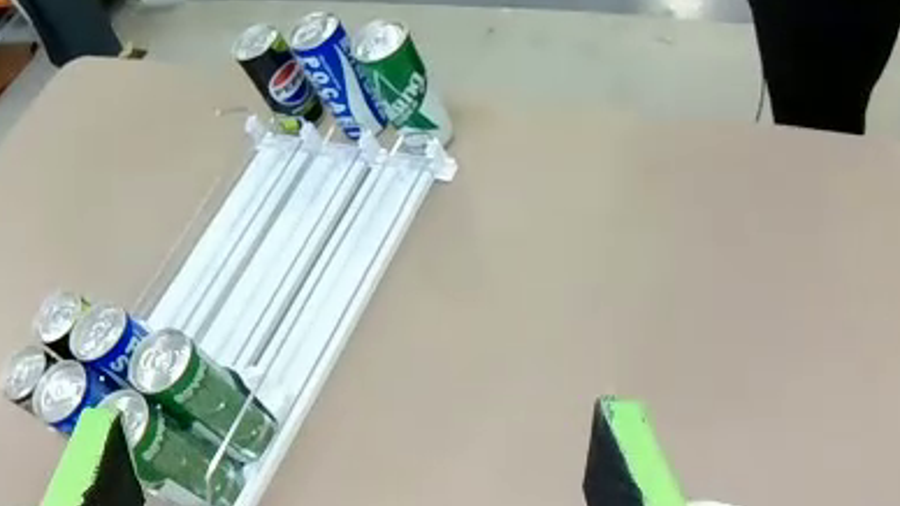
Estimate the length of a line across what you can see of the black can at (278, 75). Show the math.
Physical size: about 11.2 cm
Opposite edges: (247, 31), (310, 121)
Apparent size = sqrt((310 - 247)^2 + (121 - 31)^2) = 110 px
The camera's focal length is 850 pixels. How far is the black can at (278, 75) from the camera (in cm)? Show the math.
Distance = focal length * physical size / apparent size = 850 * 11.2 / 110 = 86.5 cm
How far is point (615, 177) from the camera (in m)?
0.692
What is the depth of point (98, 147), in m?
1.028
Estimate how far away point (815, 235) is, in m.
0.580
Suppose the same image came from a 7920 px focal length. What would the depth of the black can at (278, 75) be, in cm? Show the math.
Distance = focal length * physical size / apparent size = 7920 * 11.2 / 110 = 806.4 cm
